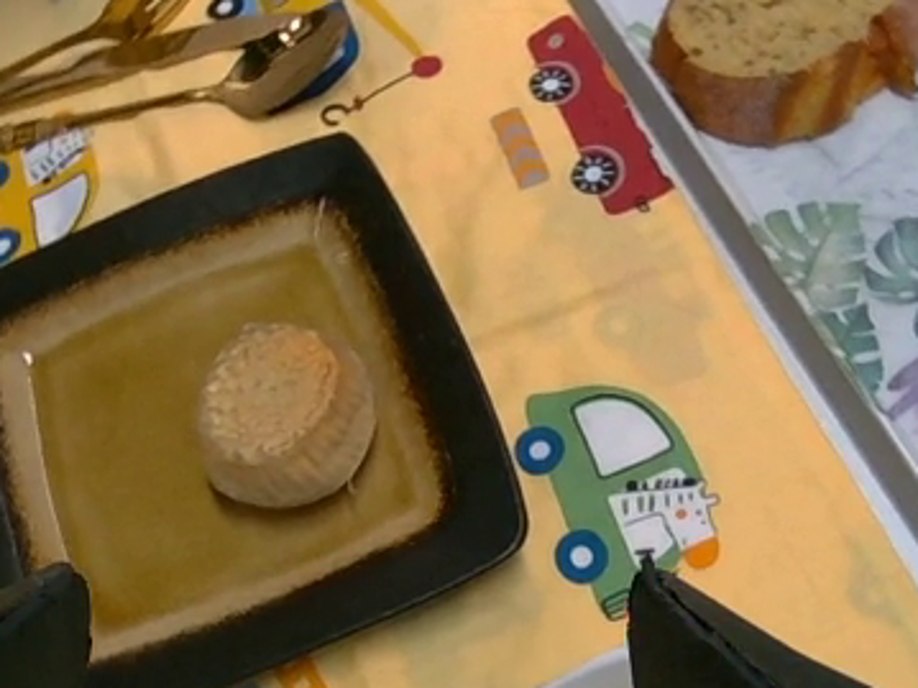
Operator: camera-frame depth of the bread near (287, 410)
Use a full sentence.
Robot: Seen from the camera, the bread near (287, 410) lies at a depth of 33.9 cm.
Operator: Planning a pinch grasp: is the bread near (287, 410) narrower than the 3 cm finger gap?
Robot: no
